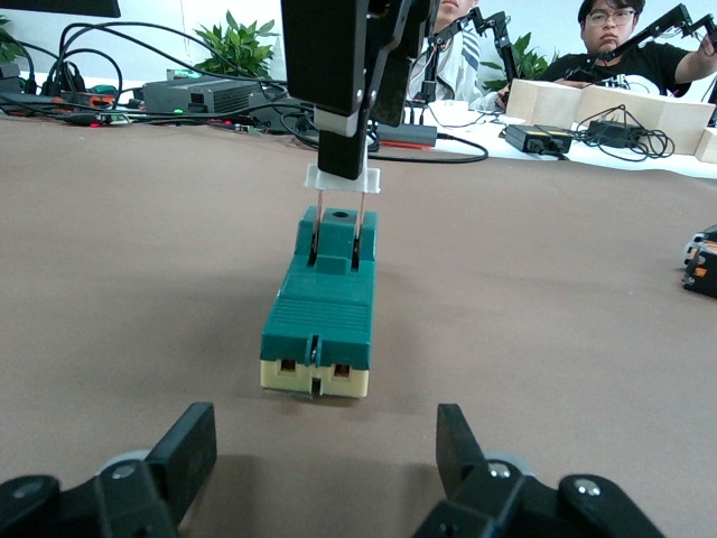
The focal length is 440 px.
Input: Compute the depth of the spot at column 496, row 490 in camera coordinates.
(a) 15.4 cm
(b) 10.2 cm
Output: (b)
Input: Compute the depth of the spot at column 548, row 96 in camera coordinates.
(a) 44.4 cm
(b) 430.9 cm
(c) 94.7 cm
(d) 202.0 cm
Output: (c)
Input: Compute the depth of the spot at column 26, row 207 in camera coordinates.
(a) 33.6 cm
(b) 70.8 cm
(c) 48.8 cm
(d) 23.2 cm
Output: (a)
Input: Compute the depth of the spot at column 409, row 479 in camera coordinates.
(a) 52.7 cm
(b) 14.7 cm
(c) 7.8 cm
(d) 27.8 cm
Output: (b)
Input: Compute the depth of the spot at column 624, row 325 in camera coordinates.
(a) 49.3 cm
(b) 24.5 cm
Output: (b)
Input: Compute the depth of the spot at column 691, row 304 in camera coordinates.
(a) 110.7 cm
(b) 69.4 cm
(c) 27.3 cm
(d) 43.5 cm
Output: (c)
